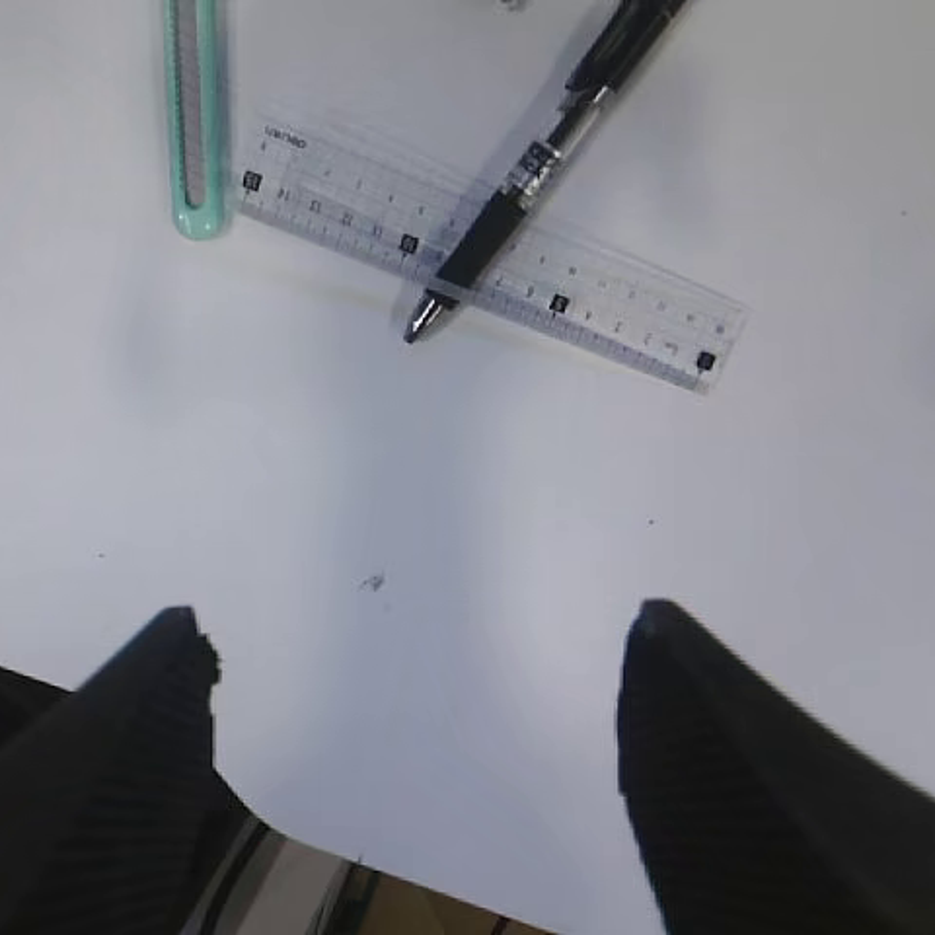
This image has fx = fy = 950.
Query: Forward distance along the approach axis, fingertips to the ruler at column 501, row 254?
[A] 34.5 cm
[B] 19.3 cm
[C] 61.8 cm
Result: B
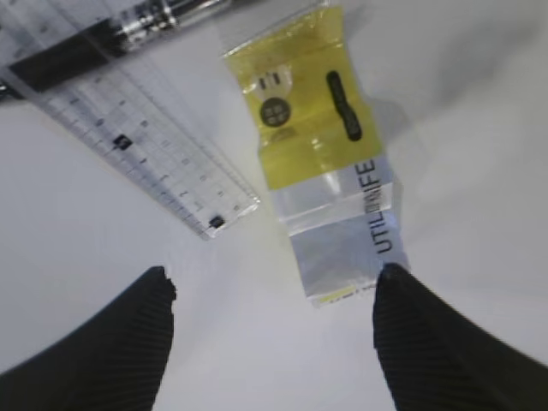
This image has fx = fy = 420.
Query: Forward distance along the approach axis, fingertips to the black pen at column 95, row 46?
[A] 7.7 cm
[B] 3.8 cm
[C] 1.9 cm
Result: B
